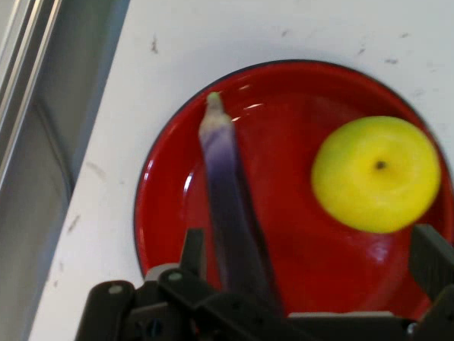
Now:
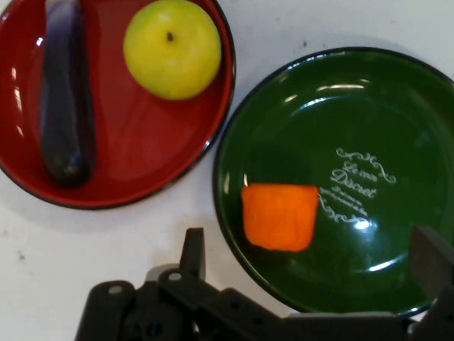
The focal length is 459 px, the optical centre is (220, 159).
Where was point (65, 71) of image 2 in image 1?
[236, 211]
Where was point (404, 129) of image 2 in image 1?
out of view
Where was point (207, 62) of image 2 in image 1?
[430, 188]
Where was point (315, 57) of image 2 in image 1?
out of view
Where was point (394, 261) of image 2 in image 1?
out of view
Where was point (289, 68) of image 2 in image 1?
out of view
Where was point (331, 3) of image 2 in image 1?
out of view
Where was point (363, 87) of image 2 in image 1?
out of view
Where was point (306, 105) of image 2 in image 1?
out of view
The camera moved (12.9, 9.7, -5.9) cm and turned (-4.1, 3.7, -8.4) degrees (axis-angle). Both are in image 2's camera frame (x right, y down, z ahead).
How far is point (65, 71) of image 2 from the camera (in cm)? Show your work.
Match in image 1: (236, 211)
Lens distortion: small
With the camera's turn undone = (236, 211) rotated by (4.1, -3.7, 8.4) degrees = (201, 178)
Parallax in x = 201 - 65 = 136 px
Pixels from centre = 201 - 220 = -19 px
Depth = (focal length × move right - pixels from centre × move ahead) / parallax = (459 × 12.9 - (-19) × (-5.9)) / 136 = (5921.1 - 112.1) / 136 = 5809 / 136 = 42.7 cm
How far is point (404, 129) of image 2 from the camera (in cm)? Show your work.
Match in image 1: out of view, so can't triangulate
Depth ≈ 40.1 cm
